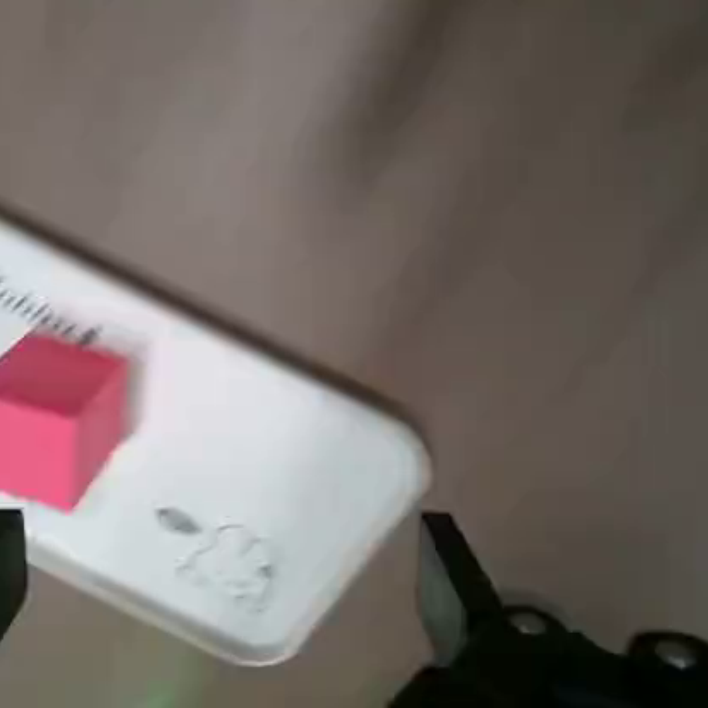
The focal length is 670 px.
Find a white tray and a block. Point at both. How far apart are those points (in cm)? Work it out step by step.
White tray: at (259, 480), depth: about 38.7 cm
Block: at (45, 408), depth: about 32.3 cm
Gap in the image plane: about 11.6 cm
Depth gap = 38.7 - 32.3 = 6.4 cm
Distance = sqrt(gap in the image plane^2 + depth gap^2) = sqrt(11.6^2 + 6.4^2) = 13.2 cm
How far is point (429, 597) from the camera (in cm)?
12.6
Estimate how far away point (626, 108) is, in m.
0.272
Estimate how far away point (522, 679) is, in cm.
8.2
